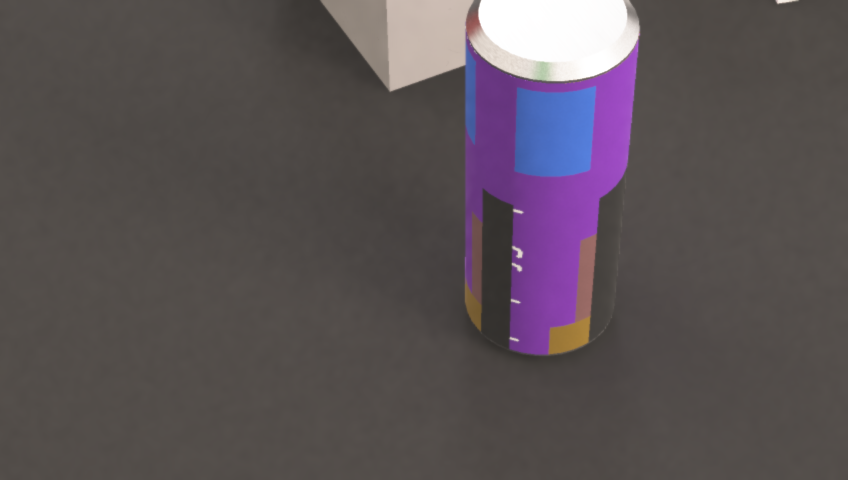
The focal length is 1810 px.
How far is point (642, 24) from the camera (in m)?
0.76
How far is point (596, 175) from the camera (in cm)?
56.9
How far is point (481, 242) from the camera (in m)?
0.60
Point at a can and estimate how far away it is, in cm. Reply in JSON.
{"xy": [546, 167], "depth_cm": 56.1}
